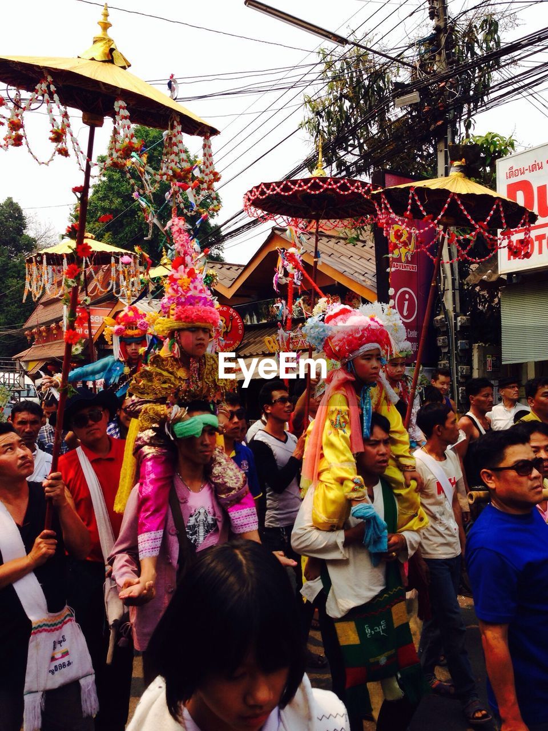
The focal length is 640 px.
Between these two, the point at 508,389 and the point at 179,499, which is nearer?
the point at 179,499

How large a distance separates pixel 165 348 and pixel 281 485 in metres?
2.14

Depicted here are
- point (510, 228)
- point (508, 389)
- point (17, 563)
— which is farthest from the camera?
point (508, 389)

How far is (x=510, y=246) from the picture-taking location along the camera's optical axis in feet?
19.9

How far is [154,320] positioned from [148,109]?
3.71 feet

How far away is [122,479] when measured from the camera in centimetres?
335

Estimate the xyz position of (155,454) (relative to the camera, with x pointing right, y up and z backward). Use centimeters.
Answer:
(-55, -41, -300)

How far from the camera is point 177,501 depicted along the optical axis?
297 cm

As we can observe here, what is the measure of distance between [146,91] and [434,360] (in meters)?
9.38

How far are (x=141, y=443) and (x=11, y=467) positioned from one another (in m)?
0.63

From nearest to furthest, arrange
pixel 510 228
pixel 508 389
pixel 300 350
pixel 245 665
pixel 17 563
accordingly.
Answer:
pixel 245 665 < pixel 17 563 < pixel 510 228 < pixel 508 389 < pixel 300 350

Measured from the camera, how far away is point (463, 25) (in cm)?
1157

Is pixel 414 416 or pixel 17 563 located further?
pixel 414 416

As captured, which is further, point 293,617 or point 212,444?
point 212,444

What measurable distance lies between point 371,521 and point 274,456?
2054 millimetres

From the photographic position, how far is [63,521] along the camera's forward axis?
3.08 m

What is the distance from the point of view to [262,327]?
1669 cm

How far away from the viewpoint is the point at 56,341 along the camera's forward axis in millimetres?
28531

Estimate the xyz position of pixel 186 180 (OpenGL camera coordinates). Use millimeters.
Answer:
(-479, 1012, -3518)

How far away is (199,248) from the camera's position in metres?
3.64

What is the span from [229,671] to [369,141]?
43.4 ft

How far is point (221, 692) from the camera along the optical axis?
1258mm

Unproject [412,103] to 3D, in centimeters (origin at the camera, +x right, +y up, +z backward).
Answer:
(233, 440, -1079)
